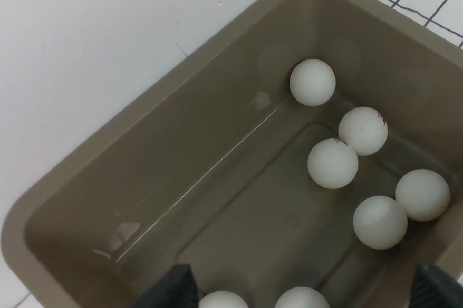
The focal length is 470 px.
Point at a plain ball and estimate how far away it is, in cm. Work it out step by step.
Position in the image: (423, 190)
Opposite edges: (408, 172), (439, 215)
Size in pixels = √((439 − 408)² + (215 − 172)²) = 53 px
Actual size ≈ 4.1 cm
Depth = focal length × actual size / size in pixels = 470 × 4.1 / 53 = 36.4 cm
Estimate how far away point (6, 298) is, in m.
0.343
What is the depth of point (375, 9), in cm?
37.9
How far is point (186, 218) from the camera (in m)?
0.393
